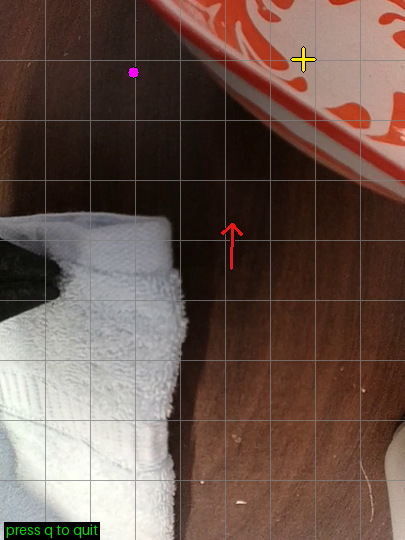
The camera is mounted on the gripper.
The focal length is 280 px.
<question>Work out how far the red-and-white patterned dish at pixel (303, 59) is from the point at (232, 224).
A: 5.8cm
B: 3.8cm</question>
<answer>A</answer>
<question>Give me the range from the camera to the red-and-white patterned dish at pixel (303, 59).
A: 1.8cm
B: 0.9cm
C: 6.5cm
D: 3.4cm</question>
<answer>C</answer>
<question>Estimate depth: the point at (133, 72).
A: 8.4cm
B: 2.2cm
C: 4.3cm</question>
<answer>A</answer>
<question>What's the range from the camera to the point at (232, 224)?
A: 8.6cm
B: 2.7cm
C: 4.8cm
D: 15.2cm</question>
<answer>A</answer>
